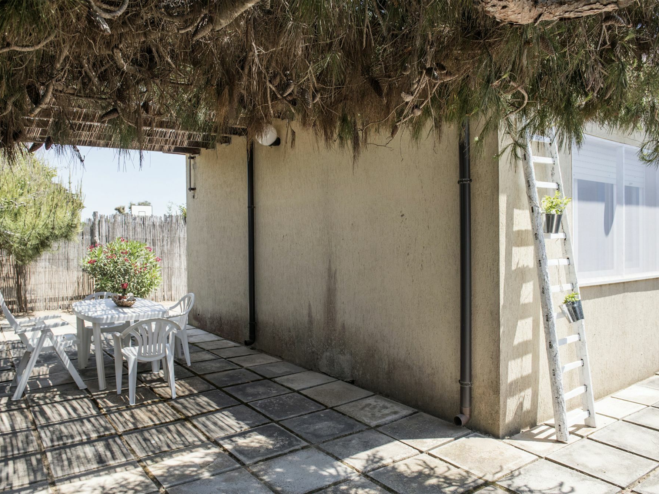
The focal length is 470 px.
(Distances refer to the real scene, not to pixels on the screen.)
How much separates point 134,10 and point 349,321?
3.68 m

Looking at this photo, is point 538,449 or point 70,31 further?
point 538,449

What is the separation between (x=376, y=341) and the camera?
15.0 feet

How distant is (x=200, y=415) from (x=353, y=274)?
199cm

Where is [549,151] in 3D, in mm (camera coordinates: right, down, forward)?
(1867, -809, 4038)

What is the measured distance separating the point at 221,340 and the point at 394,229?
12.4 feet

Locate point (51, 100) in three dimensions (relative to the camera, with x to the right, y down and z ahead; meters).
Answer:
(-1.37, -0.72, 2.26)

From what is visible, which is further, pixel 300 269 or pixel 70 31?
pixel 300 269

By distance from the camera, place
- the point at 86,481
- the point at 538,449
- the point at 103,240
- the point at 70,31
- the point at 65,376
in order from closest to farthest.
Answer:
the point at 70,31 → the point at 86,481 → the point at 538,449 → the point at 65,376 → the point at 103,240

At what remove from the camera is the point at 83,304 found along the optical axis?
552 cm

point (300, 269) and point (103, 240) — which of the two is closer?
point (300, 269)

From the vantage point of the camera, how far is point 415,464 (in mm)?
3095

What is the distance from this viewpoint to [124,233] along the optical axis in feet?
35.3

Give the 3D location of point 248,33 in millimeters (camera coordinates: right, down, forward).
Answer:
(-358, -944, 2052)

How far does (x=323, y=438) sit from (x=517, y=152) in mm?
2608

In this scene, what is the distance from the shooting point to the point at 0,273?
9.03 meters

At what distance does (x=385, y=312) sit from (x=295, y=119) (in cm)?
209

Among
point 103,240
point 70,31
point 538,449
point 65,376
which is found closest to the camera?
point 70,31

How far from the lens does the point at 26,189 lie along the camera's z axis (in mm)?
8533

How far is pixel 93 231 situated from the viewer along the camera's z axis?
10.4m

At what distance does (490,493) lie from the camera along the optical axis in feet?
9.05

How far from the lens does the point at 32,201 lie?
8.54 metres

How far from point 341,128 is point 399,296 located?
2060 mm
